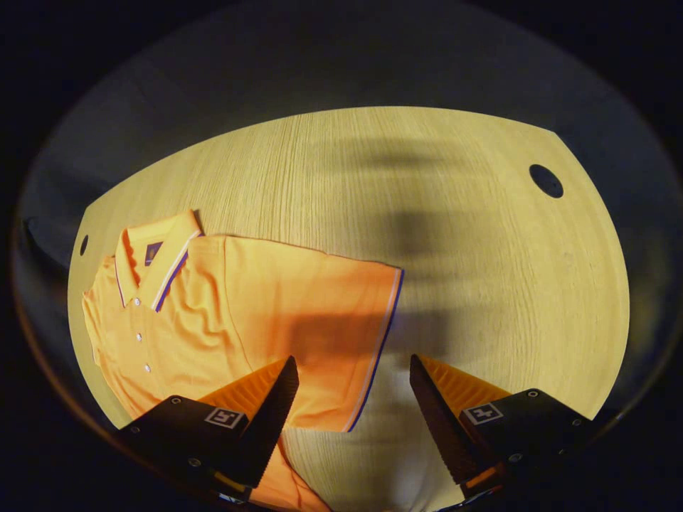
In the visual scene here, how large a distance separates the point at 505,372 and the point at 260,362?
0.194 meters

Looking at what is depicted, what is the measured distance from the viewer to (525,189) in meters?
0.168

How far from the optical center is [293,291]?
0.539ft

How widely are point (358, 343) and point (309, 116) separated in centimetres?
28.2

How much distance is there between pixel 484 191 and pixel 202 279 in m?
0.263

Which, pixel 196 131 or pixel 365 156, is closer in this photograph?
pixel 365 156

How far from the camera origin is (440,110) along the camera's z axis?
21.5 centimetres

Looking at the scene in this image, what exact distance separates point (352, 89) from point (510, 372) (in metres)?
0.353

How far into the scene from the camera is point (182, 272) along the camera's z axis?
0.171 m

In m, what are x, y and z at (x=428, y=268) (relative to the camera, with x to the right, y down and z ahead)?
(0.064, 0.010, 0.158)

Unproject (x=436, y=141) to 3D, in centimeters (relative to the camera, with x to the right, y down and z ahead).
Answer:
(9.9, -13.7, 19.7)

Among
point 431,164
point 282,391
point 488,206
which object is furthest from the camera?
point 431,164

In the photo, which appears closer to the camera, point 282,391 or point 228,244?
point 282,391

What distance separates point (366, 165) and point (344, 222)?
0.231 feet

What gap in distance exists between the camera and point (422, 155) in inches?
7.56

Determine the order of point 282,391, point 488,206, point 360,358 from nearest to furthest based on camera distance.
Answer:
point 282,391 < point 360,358 < point 488,206

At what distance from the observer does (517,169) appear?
0.177 meters

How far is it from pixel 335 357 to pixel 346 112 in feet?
0.953

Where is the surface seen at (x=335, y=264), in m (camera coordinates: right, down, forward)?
(-0.004, 0.007, 0.167)

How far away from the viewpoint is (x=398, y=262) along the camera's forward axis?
16.2 centimetres

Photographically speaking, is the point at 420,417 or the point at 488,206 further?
the point at 488,206

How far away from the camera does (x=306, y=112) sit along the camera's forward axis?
0.761 feet

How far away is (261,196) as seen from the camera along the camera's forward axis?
7.76 inches
